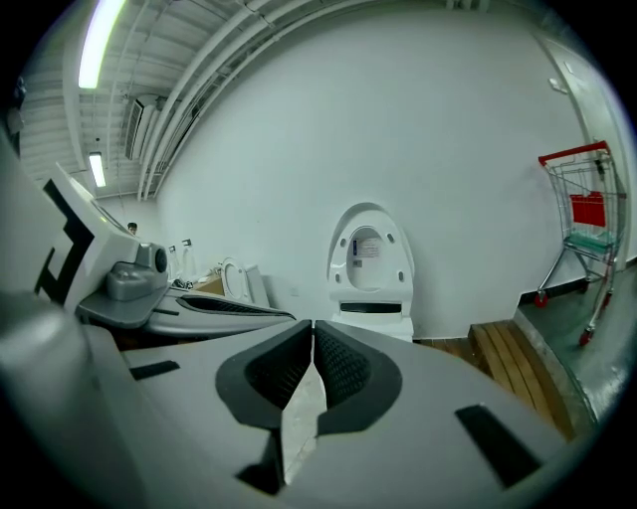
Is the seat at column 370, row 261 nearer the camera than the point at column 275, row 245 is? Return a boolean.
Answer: true
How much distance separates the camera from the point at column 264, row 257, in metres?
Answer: 1.251 metres
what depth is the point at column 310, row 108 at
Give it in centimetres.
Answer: 79.0 centimetres
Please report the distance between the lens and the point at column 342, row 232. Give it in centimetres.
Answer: 78.8 centimetres
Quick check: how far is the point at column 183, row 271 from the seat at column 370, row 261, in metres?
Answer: 2.325 metres
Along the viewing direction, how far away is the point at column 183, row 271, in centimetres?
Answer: 168.3 centimetres
